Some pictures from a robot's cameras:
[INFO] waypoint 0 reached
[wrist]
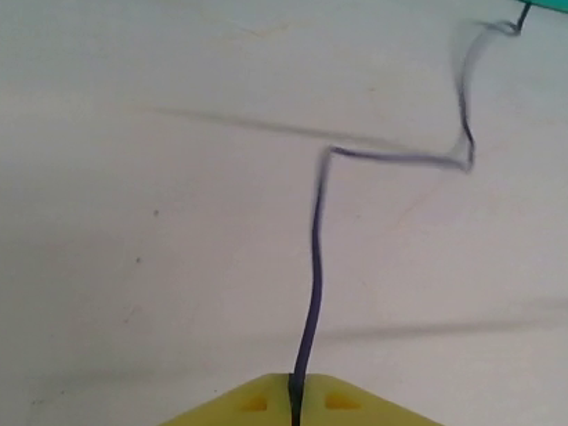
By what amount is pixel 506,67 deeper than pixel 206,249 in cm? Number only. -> 6.6
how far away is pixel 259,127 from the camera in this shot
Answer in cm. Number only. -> 19.3
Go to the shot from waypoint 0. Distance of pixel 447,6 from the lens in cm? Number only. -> 24.0
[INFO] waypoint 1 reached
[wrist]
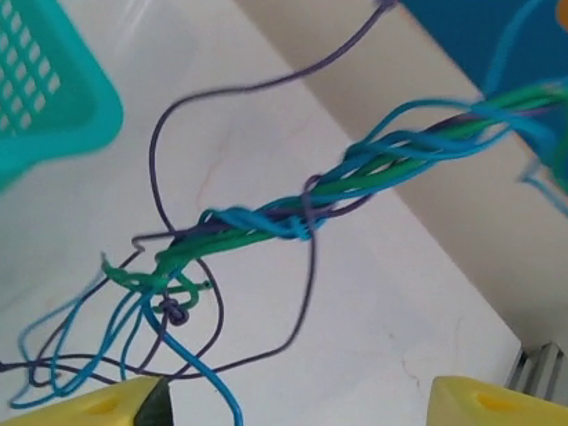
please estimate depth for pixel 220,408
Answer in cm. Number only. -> 31.9
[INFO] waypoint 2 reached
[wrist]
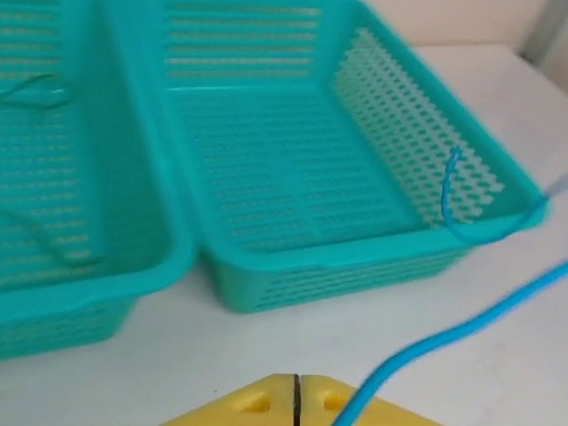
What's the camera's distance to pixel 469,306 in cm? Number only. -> 44.8
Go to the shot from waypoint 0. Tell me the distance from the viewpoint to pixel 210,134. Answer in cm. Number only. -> 18.7
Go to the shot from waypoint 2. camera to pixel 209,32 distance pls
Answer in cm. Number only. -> 54.3
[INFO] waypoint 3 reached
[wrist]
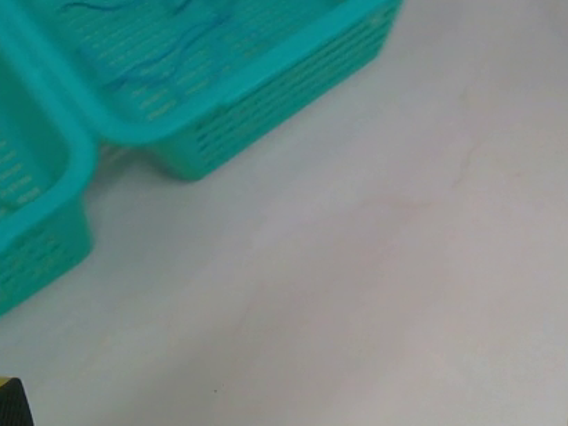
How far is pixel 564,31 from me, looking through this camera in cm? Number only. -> 42.7
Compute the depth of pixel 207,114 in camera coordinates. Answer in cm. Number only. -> 28.9
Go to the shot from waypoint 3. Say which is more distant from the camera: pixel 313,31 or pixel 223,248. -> pixel 223,248
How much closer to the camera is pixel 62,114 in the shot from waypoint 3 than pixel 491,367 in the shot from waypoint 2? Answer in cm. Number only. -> 11.4
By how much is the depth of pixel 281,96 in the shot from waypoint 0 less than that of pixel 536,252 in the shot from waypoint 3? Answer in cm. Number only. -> 13.6
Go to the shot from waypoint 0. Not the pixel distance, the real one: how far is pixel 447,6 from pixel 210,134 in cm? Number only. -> 13.0
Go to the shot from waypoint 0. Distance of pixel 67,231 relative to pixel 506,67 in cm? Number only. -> 19.6
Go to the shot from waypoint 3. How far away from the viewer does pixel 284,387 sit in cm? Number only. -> 31.2
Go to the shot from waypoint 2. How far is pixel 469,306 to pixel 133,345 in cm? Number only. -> 26.7
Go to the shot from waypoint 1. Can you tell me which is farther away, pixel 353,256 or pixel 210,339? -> pixel 353,256
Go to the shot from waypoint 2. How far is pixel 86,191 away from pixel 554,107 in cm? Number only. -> 62.4
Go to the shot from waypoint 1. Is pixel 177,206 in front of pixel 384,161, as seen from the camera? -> No.
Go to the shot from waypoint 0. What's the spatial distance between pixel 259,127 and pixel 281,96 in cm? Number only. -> 1.6
